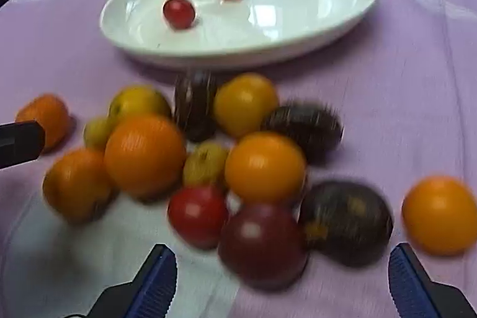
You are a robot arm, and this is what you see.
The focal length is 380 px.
Input: Planning a pinch grasp on the dark fruit seen at 345,220: how wide is it (inches)?
Output: Around 1.6 inches.
Input: Estimate how far from the lens the dark fruit seen at 345,220 is. Answer in inches.
Output: Around 6.2 inches.
